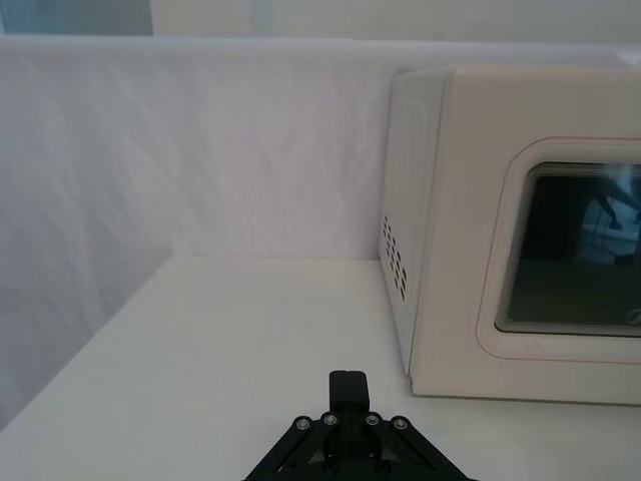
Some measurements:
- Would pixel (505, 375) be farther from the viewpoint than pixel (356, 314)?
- Nope
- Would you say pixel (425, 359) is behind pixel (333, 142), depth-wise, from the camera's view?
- Nope
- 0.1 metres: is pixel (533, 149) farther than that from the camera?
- Yep
